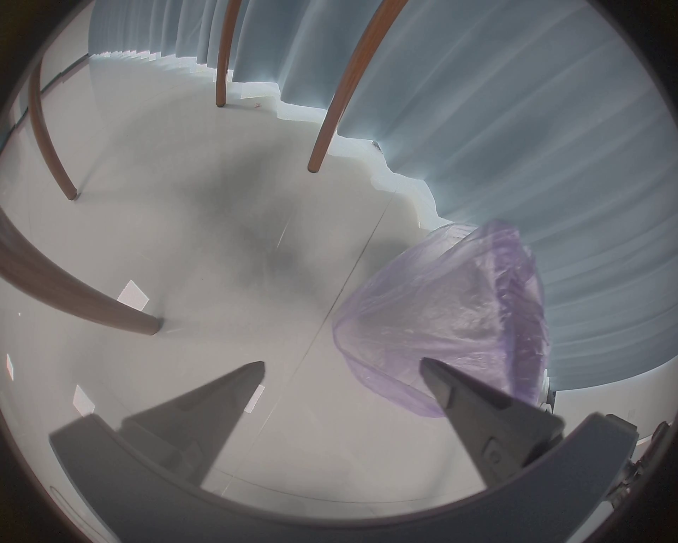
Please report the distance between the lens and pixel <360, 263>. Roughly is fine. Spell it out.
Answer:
three hundred sixty millimetres
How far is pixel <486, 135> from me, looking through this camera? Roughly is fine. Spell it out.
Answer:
three hundred twelve millimetres
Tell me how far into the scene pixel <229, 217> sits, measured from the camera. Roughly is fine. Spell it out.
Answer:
two hundred seventy-three millimetres
